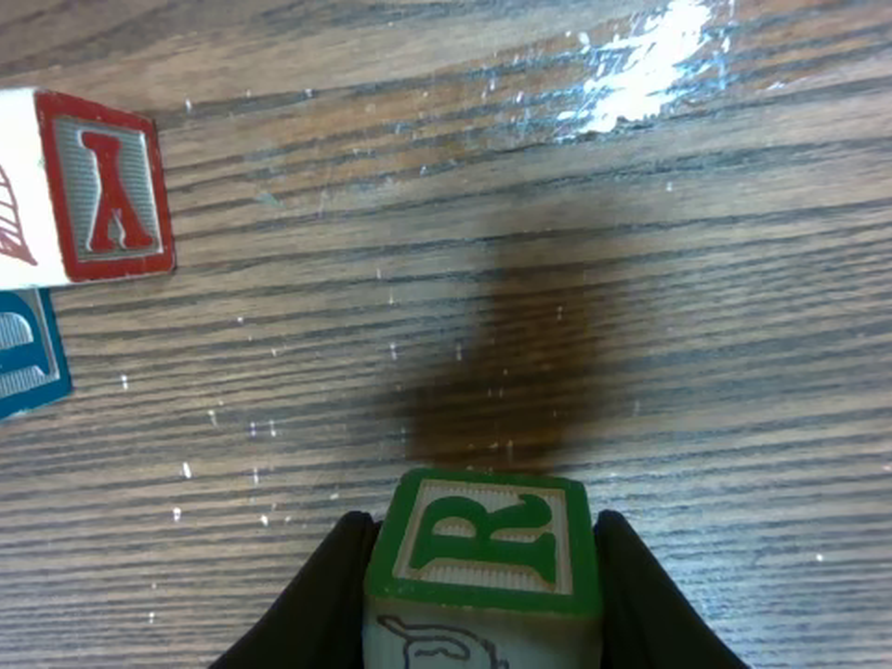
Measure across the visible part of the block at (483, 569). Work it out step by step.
Real size ≈ 2.9 cm
Edges: (368, 569), (595, 569)
Size in pixels = 595 - 368 = 227 px
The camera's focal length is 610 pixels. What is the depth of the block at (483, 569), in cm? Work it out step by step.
Distance from the camera = focal length * real size / size in pixels = 610 * 2.9 / 227 = 7.8 cm
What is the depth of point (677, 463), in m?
0.115
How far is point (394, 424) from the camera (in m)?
0.121
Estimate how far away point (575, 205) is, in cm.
10.9
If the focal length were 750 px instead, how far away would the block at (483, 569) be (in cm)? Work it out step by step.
Distance from the camera = focal length * real size / size in pixels = 750 * 2.9 / 227 = 9.6 cm
